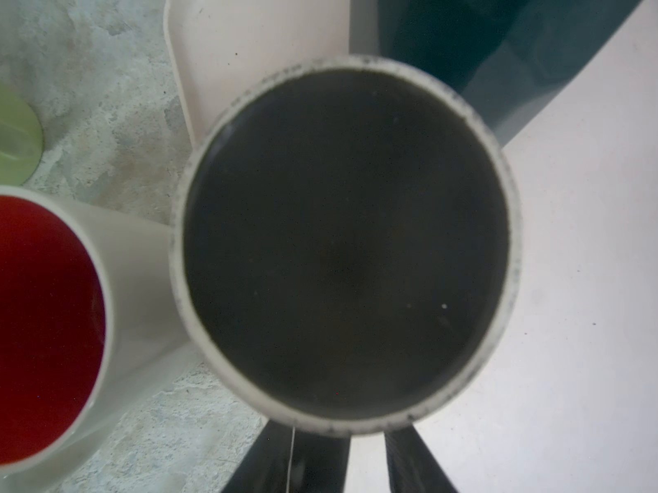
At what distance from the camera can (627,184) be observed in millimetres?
140

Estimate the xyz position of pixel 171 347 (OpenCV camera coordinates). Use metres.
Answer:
(-0.063, 0.038, 0.112)

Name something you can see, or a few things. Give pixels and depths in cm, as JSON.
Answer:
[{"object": "red mug", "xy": [22, 324], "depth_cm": 12.8}]

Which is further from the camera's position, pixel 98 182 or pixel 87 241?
pixel 98 182

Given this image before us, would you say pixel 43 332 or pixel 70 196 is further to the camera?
pixel 70 196

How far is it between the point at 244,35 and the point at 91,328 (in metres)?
0.179

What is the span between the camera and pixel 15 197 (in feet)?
0.296

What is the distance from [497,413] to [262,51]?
0.231m

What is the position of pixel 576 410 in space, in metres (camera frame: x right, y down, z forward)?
(0.131, 0.081, 0.136)

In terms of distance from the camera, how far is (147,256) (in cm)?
10.5

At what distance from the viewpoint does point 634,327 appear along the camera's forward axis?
135mm

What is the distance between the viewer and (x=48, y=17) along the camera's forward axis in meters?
0.186

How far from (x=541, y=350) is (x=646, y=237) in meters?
0.077

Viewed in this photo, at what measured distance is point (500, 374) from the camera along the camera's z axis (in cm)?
14.1

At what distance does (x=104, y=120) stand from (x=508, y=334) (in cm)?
26.2

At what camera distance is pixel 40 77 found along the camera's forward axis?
18.4cm

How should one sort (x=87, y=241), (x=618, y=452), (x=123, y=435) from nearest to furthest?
(x=87, y=241)
(x=618, y=452)
(x=123, y=435)

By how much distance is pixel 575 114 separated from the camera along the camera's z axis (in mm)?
145
